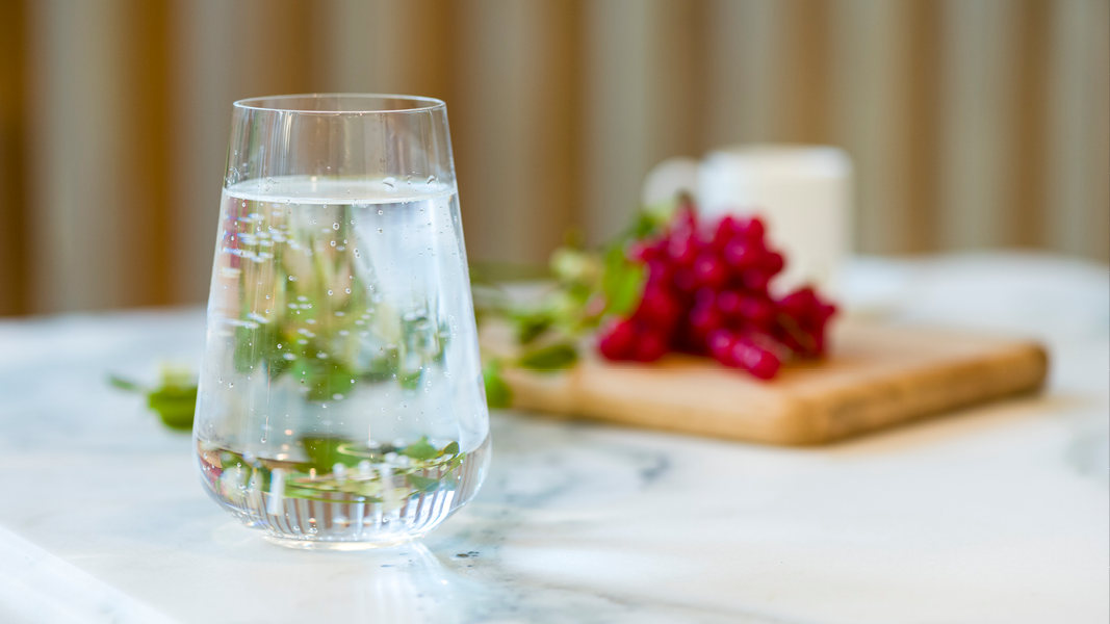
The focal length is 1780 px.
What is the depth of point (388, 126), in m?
0.486
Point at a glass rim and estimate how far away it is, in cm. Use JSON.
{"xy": [368, 98], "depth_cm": 50.9}
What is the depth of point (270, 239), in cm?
48.5
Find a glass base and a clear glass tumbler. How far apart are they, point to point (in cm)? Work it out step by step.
Glass base: at (337, 544), depth ~ 50.5 cm
Clear glass tumbler: at (340, 328), depth ~ 48.2 cm
Gap in the image plane ~ 6.2 cm
Depth gap = 50.5 - 48.2 = 2.3 cm
Total distance = sqrt(gap in the image plane**2 + depth gap**2) = sqrt(6.2**2 + 2.3**2) = 6.6 cm
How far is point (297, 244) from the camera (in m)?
0.482
